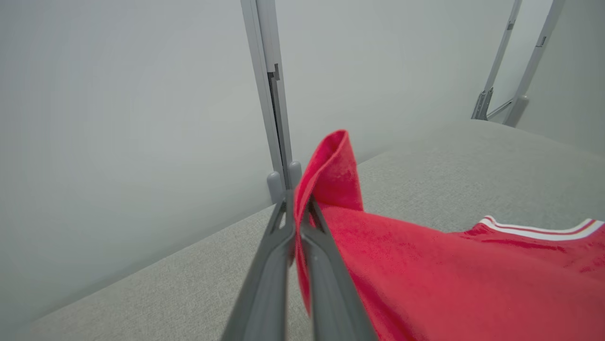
Which one is closer up, the spot at x=444, y=140 or the spot at x=359, y=27?
Answer: The spot at x=444, y=140.
Quick one: depth of the spot at x=135, y=254? A rough figure will do. Say it as you would aloud.
Answer: Fifty-one centimetres.
Work out how far the spot at x=517, y=85 is from the camera's viewpoint. A rough figure will do. Say it as you would aloud.
Answer: One hundred centimetres.
Please tell me the depth of the spot at x=159, y=271 as seen from the camera. A rough figure will do. Say it as you would aloud.
Answer: Twenty-eight centimetres.
